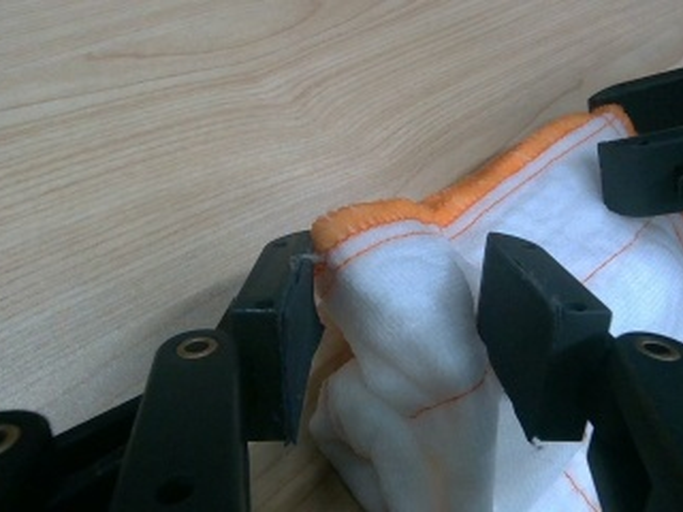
1. Determine whether the cloth at 406,321 or point 679,195 is closer to the camera.
(A) the cloth at 406,321
(B) point 679,195
(A) the cloth at 406,321
2. Looking at this photo, what's the depth of point 588,218?
(A) 0.194 m
(B) 0.455 m
(C) 0.297 m
(D) 0.127 m
(D) 0.127 m
3. Which is the closer of the two, point 421,257 or point 94,122?
(A) point 421,257
(B) point 94,122
(A) point 421,257
4. What's the depth of point 54,43 in this frame?
(A) 0.091 m
(B) 0.286 m
(C) 0.161 m
(C) 0.161 m
